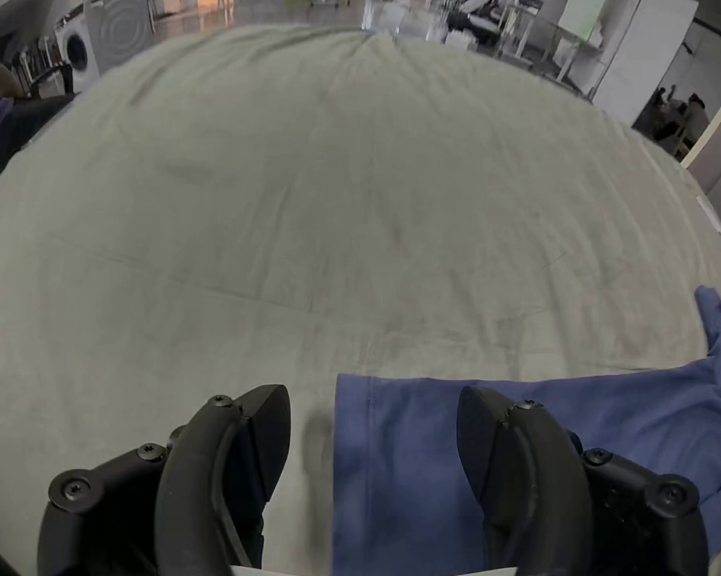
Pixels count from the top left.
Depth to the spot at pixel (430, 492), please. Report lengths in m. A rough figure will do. 0.11 m.
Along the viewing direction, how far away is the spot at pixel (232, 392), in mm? 127 mm.
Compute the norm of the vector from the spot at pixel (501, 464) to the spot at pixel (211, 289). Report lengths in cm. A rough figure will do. 16 cm.
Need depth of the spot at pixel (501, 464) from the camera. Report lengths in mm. 67 mm.
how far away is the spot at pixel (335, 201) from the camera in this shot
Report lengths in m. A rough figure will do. 0.19 m.
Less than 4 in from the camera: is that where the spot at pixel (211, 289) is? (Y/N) N.
